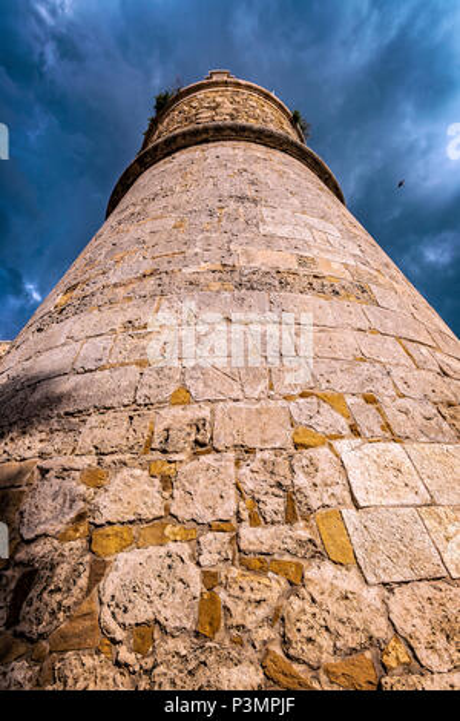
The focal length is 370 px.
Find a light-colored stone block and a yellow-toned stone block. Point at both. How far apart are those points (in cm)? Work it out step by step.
Light-colored stone block: at (393, 545), depth ≈ 179.1 cm
Yellow-toned stone block: at (335, 536), depth ≈ 178.9 cm
Offset across the image ≈ 28.9 cm
Depth offset = 179.1 − 178.9 = 0.2 cm
Distance = √(offset across the image² + depth offset²) = √(28.9² + 0.2²) = 28.9 cm
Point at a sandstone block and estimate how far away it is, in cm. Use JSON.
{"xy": [333, 615], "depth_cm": 159.5}
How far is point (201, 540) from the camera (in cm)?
177.8
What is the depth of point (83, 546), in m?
1.791
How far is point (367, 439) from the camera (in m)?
2.162
